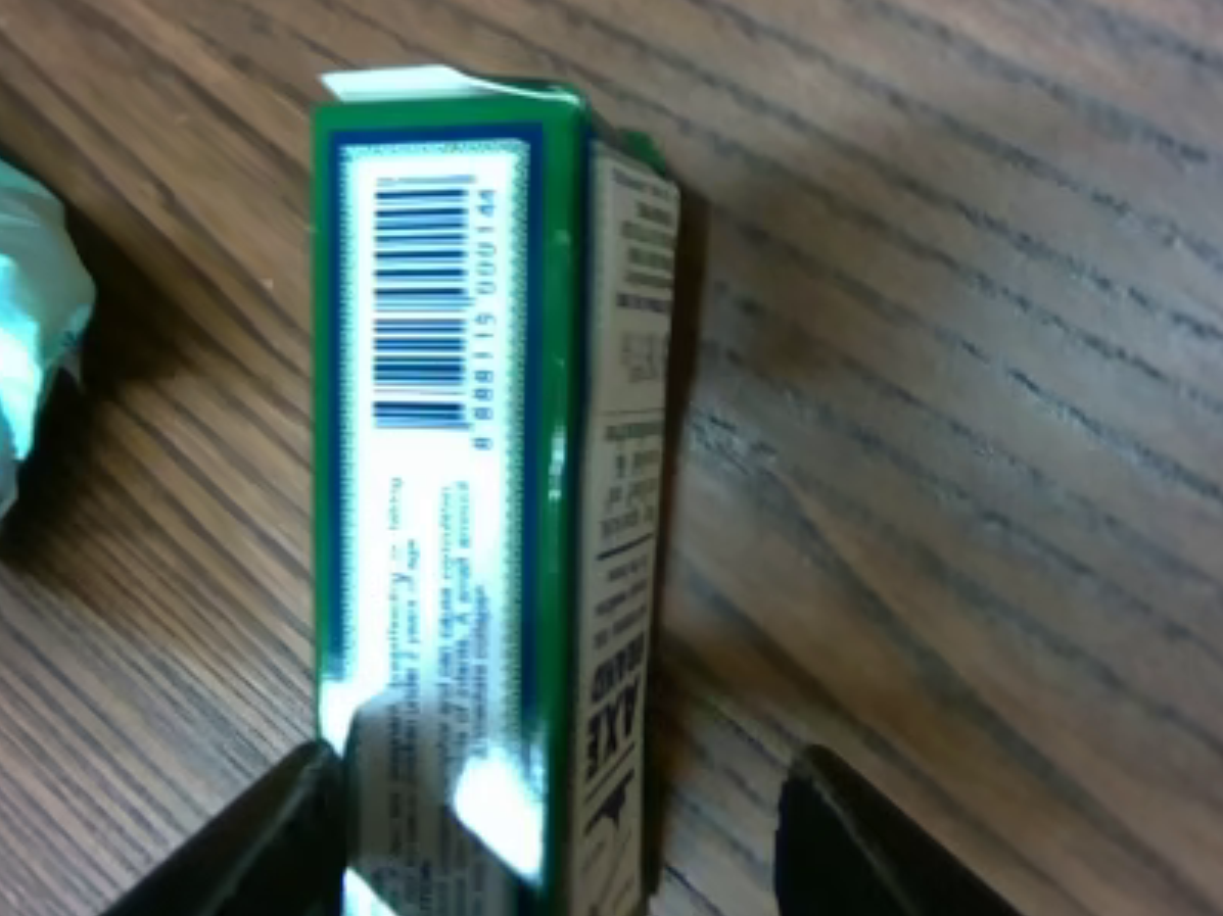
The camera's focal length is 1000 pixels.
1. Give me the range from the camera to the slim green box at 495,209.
89 millimetres from the camera.
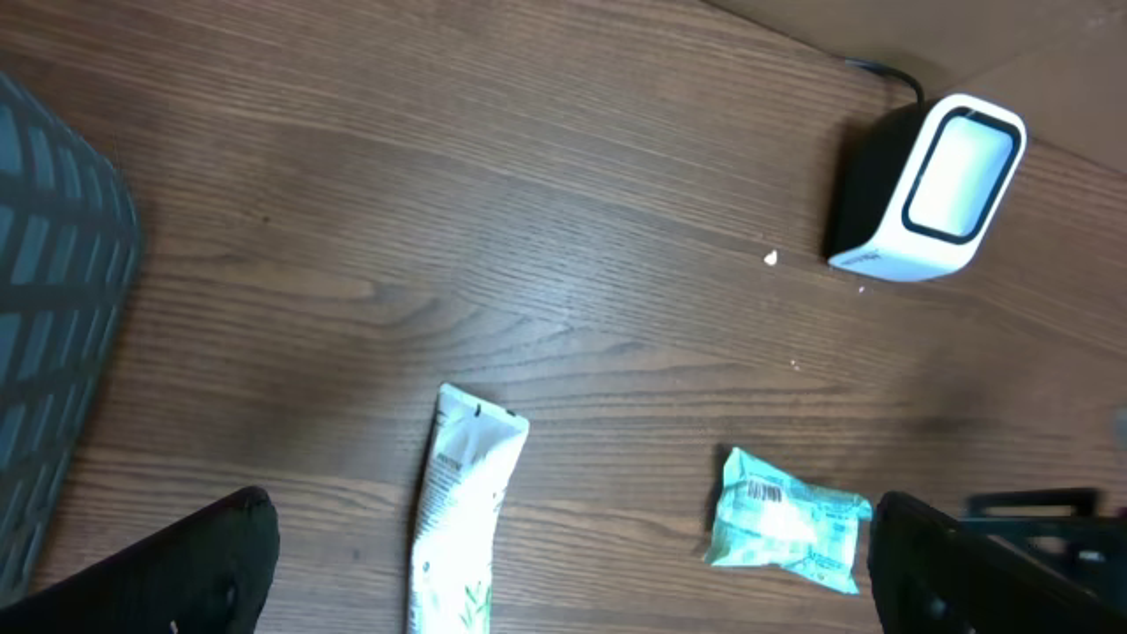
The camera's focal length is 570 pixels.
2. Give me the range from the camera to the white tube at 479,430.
336 millimetres from the camera.
